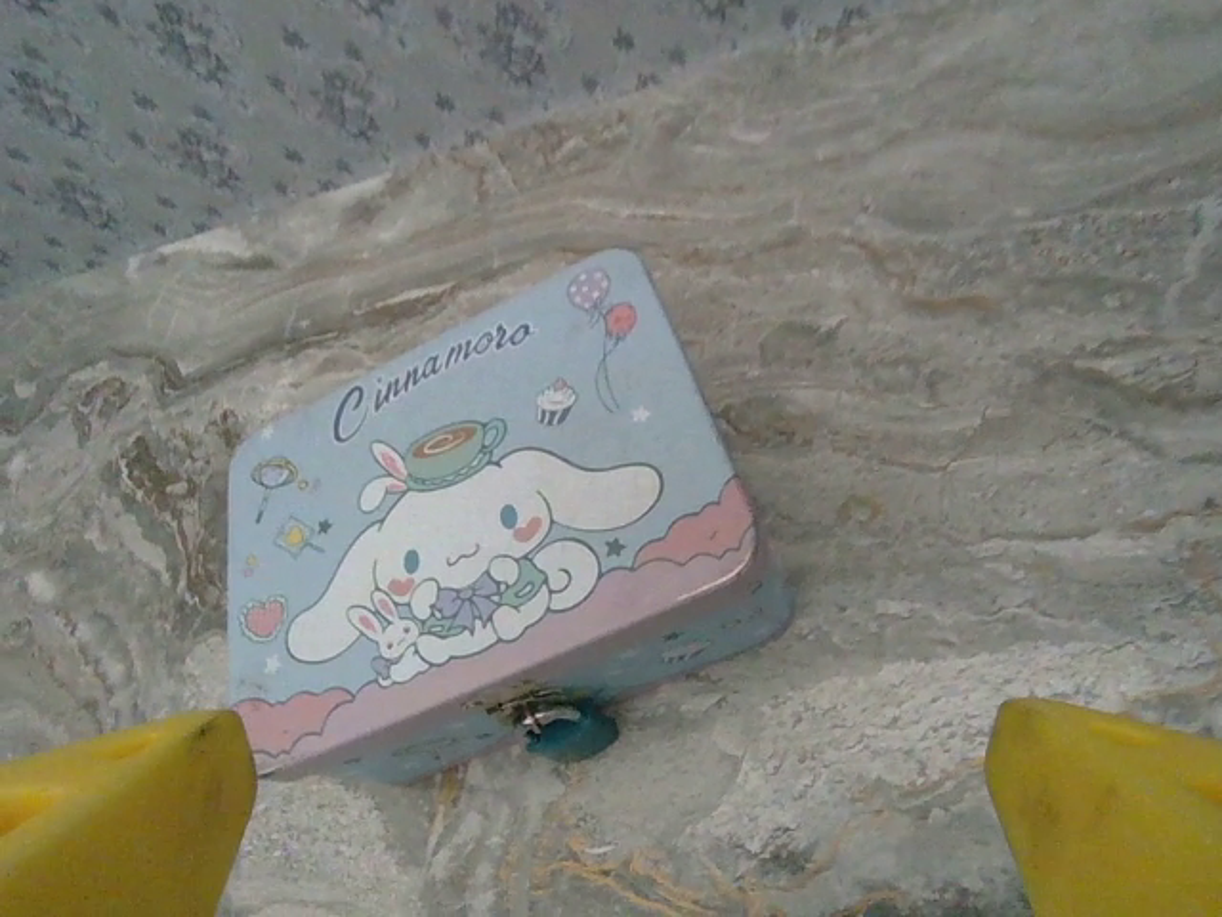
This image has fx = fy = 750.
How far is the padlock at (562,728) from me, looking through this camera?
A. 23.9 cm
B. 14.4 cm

A

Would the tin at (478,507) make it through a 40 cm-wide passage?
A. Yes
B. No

A

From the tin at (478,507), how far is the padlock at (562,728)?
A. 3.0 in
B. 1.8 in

A

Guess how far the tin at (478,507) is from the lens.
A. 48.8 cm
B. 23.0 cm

B

